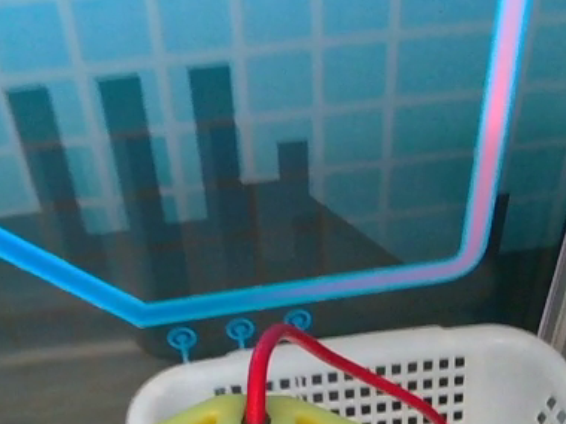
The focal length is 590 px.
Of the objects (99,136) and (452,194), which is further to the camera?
(452,194)

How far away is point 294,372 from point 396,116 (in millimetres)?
171

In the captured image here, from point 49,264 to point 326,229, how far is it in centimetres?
15.6

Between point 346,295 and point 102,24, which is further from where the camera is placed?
point 346,295

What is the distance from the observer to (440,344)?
0.377 meters

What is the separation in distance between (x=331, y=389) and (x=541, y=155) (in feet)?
0.621

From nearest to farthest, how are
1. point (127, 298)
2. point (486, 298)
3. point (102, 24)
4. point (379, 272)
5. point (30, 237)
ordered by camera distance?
point (102, 24) → point (30, 237) → point (127, 298) → point (379, 272) → point (486, 298)

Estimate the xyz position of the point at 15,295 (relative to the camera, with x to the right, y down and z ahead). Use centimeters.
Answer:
(-15.1, 4.7, 32.0)

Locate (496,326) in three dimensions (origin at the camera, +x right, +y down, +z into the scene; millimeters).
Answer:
(137, 74, 383)

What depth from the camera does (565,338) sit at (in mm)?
398

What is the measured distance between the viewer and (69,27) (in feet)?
0.830

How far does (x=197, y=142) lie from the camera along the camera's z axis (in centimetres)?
29.3

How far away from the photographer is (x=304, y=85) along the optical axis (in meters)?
0.288

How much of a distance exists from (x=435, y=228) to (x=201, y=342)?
0.524ft

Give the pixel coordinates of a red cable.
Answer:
(359, 371)

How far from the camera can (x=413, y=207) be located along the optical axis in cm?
34.0

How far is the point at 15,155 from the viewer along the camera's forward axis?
10.96 inches

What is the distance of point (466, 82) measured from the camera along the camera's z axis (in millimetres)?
304
